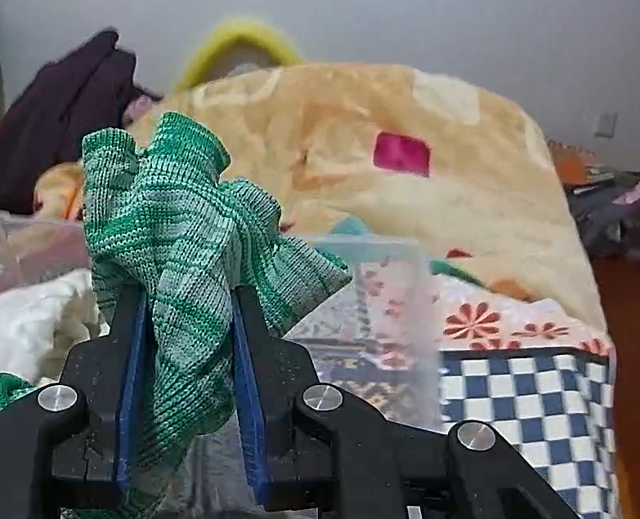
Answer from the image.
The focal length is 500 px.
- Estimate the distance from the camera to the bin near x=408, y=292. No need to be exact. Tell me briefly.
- 25 centimeters.
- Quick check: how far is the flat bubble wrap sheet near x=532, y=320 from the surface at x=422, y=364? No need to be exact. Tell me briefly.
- I can't see the flat bubble wrap sheet here.
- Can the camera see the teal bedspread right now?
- no
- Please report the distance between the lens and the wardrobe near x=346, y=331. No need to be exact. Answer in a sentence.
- I'd need a view that shows the wardrobe, and this one doesn't.
